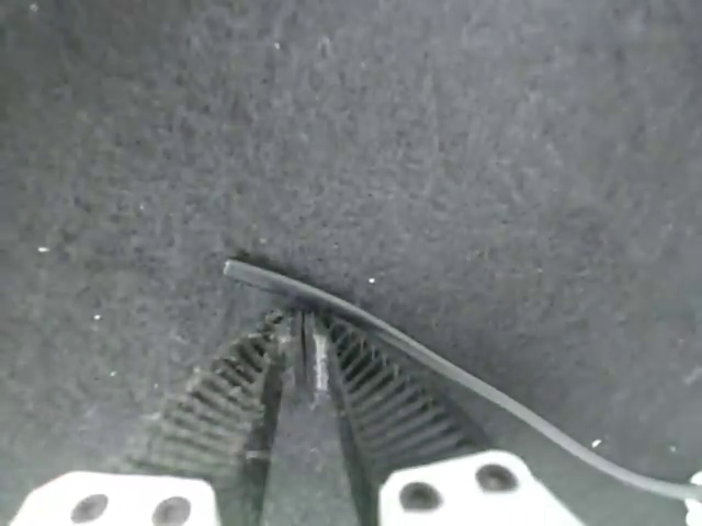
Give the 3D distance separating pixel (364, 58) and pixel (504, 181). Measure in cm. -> 4.2 centimetres
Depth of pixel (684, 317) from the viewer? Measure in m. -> 0.128 metres
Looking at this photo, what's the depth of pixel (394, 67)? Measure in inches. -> 4.1 inches
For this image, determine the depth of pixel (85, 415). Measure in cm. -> 12.4 centimetres
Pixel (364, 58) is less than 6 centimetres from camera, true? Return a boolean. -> false
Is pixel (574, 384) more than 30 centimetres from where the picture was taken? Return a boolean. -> false
